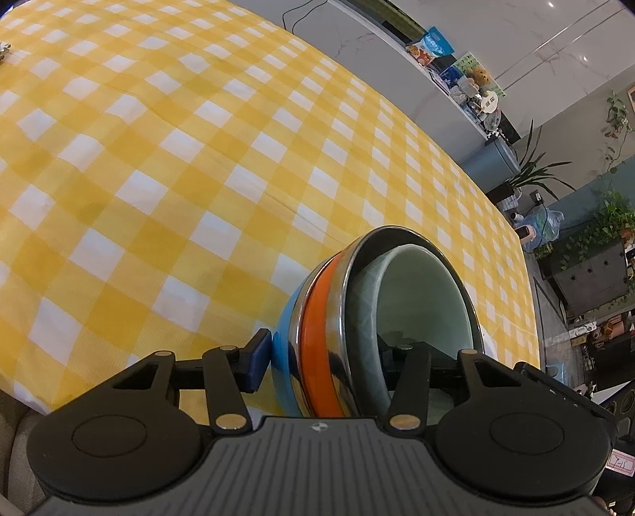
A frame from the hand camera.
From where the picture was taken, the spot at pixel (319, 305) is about 0.110 m away.
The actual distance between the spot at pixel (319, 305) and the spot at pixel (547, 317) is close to 2.703 m.
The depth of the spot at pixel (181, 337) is 0.152 m.
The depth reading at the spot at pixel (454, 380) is 0.088 m.
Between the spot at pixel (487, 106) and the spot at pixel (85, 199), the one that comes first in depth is the spot at pixel (85, 199).
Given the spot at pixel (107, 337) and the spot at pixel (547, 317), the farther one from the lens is the spot at pixel (547, 317).
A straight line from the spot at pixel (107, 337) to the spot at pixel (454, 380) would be 0.164 m long.
